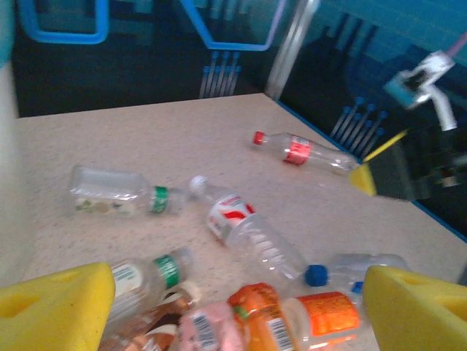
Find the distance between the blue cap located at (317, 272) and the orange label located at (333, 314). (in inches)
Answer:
3.0 in
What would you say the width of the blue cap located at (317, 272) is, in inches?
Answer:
1.3 in
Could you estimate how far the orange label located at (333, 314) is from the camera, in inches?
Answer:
13.1 in
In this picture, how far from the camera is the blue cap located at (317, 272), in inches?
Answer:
15.9 in
